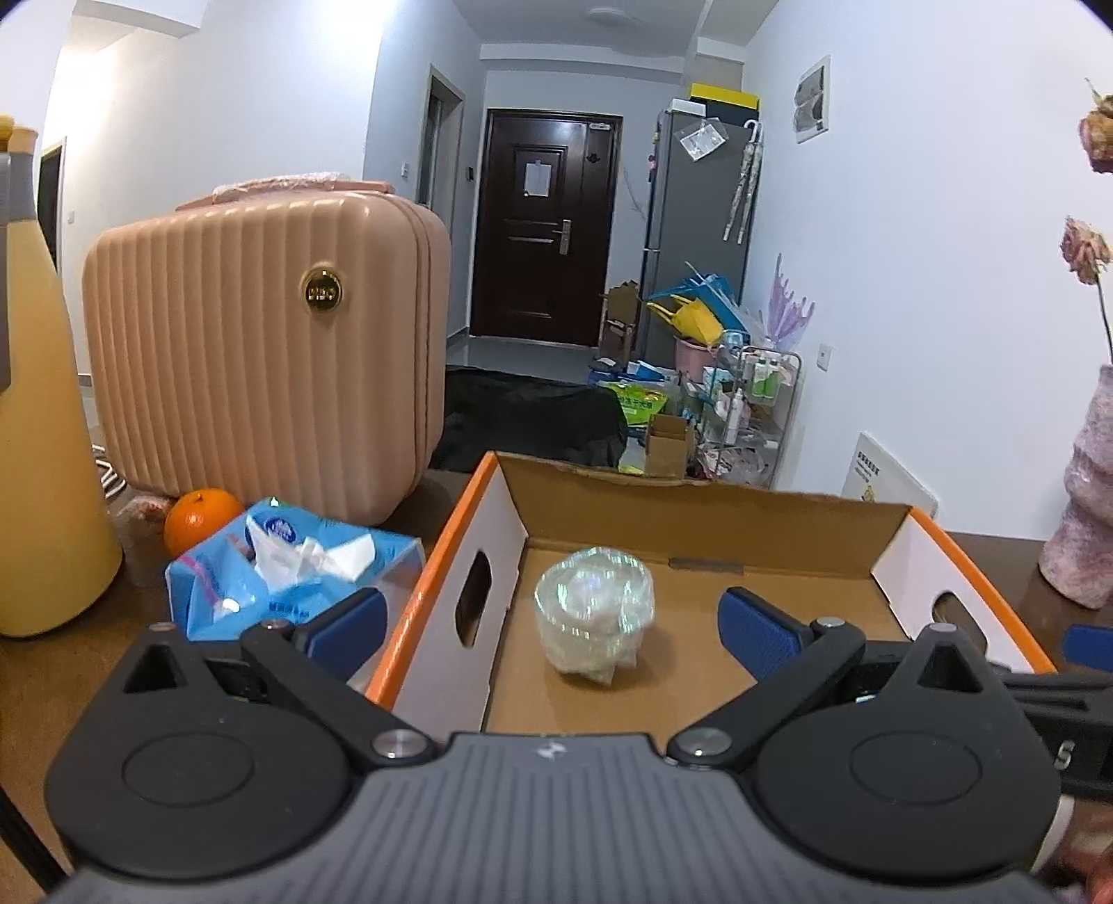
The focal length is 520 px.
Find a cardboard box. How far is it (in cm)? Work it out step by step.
Pixel: (670, 441)
Edge pixels: (646, 445), (694, 448)
Apparent size = √((694 - 646)² + (448 - 445)²) = 48 px
True size ≈ 19.6 cm
Distance from the camera = focal length × true size / apparent size = 520 × 19.6 / 48 = 212.3 cm
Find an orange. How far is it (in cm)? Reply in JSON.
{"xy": [199, 513], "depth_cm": 27.5}
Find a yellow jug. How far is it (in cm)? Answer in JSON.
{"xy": [693, 318], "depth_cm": 235.9}
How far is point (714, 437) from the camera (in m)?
2.018
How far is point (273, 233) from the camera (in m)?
0.260
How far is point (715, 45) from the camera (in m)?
2.529
